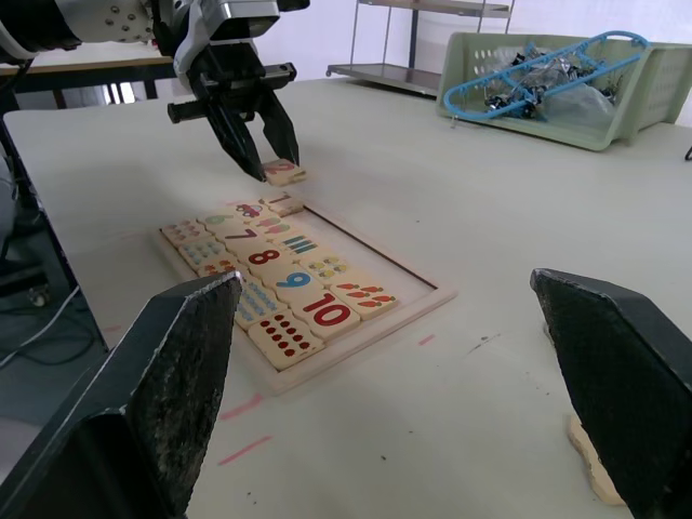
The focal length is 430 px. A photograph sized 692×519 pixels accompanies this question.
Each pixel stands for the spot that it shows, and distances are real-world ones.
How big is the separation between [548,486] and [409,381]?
2.76 inches

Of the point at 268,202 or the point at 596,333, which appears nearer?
the point at 596,333

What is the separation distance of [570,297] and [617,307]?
0.01 metres

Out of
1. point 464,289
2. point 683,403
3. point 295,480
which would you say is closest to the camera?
point 683,403

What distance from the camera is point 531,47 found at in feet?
2.17

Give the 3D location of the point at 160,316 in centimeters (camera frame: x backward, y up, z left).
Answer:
(-6.9, -1.0, 3.0)

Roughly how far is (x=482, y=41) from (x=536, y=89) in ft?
0.43

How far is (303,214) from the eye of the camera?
351 millimetres

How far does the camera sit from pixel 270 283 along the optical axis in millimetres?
262

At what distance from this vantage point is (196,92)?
1.100 ft

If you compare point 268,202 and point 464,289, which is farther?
point 268,202

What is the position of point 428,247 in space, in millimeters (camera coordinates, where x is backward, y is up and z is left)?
(-310, 7, -62)

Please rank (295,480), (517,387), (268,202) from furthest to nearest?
1. (268,202)
2. (517,387)
3. (295,480)

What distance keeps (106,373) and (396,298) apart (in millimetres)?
201

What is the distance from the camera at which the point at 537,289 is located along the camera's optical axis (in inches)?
3.78

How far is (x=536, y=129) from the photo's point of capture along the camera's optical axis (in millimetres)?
536

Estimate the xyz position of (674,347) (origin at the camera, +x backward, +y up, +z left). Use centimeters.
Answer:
(-6.3, -1.4, -5.0)

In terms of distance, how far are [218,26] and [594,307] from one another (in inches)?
11.52

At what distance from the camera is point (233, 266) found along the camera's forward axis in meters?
0.28

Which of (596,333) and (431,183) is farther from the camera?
(431,183)

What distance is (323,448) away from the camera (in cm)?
17.3

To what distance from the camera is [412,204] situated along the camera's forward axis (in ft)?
1.21

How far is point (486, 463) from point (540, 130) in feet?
1.57
